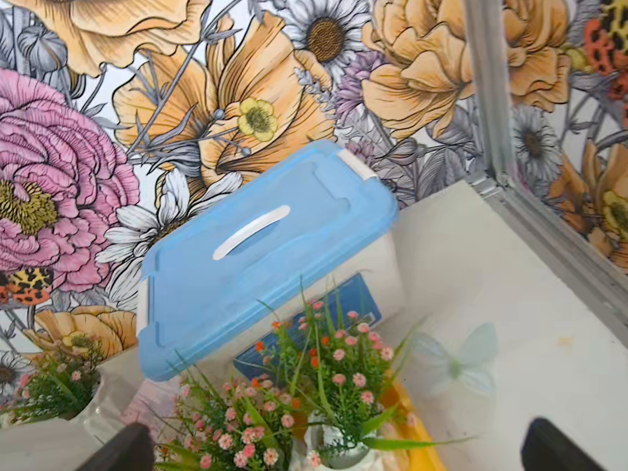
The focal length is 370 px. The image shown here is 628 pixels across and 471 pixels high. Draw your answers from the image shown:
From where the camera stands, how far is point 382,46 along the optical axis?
0.539 meters

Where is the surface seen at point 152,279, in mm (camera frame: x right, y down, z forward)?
(-204, 52, 485)

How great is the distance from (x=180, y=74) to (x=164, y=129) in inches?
3.19

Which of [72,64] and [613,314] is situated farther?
[72,64]

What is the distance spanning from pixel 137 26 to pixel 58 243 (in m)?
0.362

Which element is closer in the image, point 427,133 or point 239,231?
point 239,231

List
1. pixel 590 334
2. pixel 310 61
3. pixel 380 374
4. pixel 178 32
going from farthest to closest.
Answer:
pixel 310 61 → pixel 178 32 → pixel 590 334 → pixel 380 374

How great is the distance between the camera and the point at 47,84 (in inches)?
19.86

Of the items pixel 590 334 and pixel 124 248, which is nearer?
pixel 590 334

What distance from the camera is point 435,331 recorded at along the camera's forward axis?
47.5cm

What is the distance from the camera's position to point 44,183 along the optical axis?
1.893 feet

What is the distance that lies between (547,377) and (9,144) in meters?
0.739

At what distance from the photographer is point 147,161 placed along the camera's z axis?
22.95 inches

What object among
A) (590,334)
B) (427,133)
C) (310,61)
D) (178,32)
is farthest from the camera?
(427,133)

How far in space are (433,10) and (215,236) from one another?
1.406 feet

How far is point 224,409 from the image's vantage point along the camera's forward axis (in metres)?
0.345

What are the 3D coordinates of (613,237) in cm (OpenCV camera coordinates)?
(38.2, 0.3, 45.4)

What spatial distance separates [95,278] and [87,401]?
0.203 metres

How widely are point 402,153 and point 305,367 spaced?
422mm

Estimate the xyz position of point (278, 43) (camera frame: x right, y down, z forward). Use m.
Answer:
(-0.048, -0.251, 0.516)

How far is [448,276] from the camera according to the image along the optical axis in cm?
52.0

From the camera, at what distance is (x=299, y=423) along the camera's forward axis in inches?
14.30

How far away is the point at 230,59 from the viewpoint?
1.704 feet
